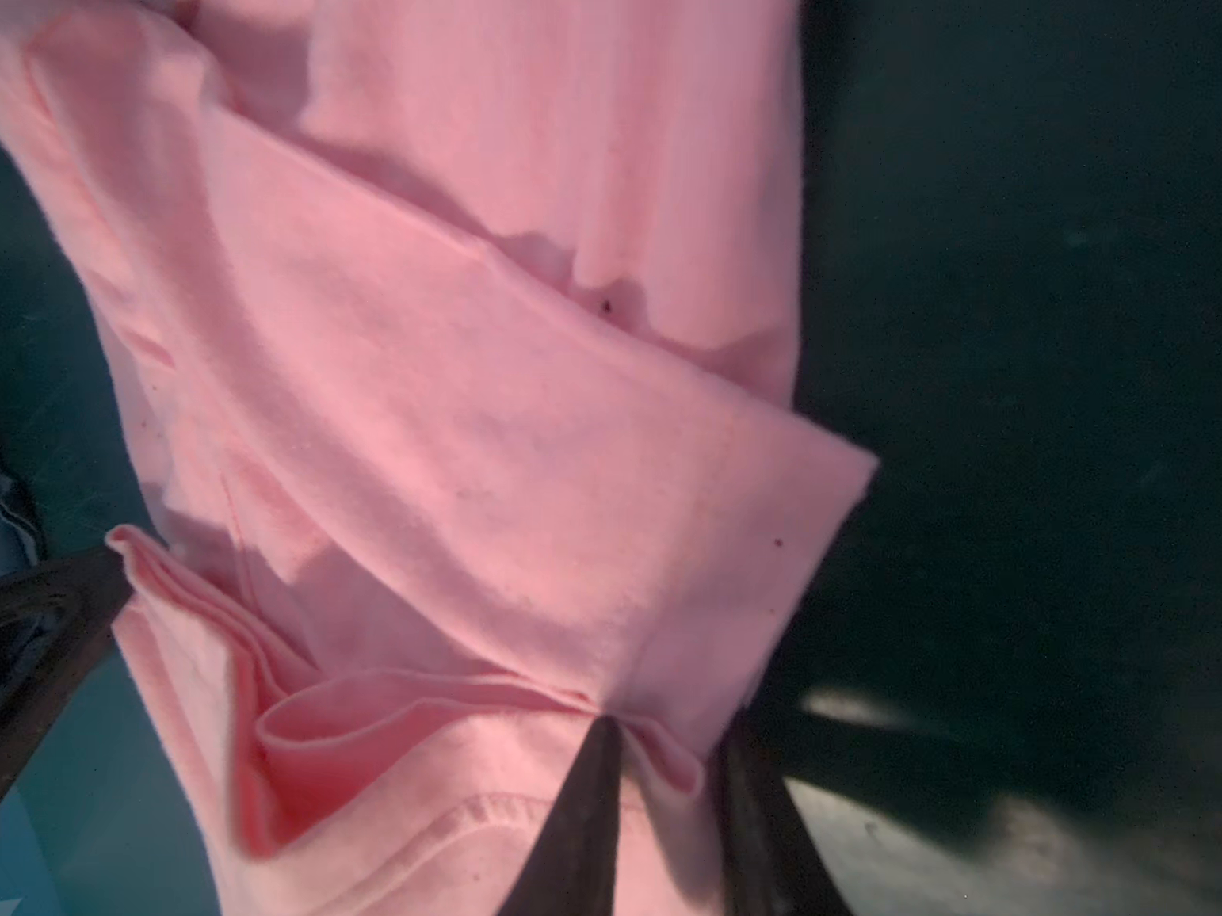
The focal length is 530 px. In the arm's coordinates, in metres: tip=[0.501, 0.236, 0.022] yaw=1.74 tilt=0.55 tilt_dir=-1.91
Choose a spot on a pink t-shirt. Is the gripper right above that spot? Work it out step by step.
Pink t-shirt: at (427, 232)
Spot straight below the gripper: (653, 754)
Gap right in the picture ≈ -0.038 m
Gap up in the picture ≈ 0.084 m
Picture right, in the arm's axes = (cos(yaw), sin(yaw)) = (cos(1.74), sin(1.74)) = (-0.168, 0.986)
Picture up, in the arm's axes = (-sin(yaw), cos(yaw)) = (-0.986, -0.168)
Move = gap right × picture right + gap up × picture up = -0.038 × (-0.168, 0.986) + 0.084 × (-0.986, -0.168) = (-0.076, -0.052) m
Target = tip + move = (0.501, 0.236) + (-0.076, -0.052) = (0.425, 0.184) m
Length of the move = √((-0.076)² + (-0.052)²) = 0.092 m
Lined up (within 0.02 m)? 0.092 ≥ 0.02, so no
